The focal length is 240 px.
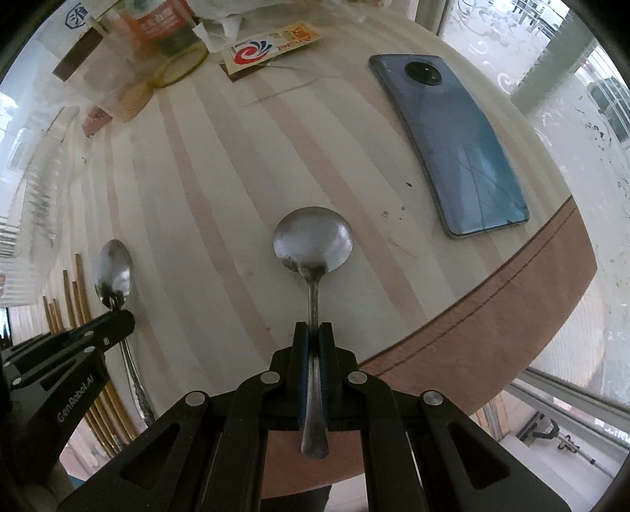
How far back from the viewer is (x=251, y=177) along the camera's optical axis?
0.489 feet

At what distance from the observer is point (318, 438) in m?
0.094

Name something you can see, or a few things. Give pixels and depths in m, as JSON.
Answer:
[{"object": "blue phone", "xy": [452, 138], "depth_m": 0.142}, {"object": "round-bowled steel spoon", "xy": [314, 239], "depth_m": 0.132}]

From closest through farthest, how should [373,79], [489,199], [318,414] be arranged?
[318,414] → [489,199] → [373,79]

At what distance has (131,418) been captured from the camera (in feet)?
0.425

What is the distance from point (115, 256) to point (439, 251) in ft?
0.761

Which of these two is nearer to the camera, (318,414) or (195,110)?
(318,414)

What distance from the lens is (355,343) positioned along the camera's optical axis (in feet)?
0.444

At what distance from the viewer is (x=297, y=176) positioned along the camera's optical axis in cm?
14.8

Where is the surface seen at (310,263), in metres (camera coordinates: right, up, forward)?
(-0.003, 0.002, 0.130)

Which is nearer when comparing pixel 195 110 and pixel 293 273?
pixel 293 273

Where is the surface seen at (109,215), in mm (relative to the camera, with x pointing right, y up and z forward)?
(-185, 46, 156)

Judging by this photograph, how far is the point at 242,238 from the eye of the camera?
14.4 cm

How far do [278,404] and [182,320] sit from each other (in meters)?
0.103

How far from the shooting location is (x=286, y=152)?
152mm

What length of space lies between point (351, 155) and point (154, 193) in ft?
0.489

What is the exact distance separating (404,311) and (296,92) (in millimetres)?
183

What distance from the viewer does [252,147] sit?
0.154 metres
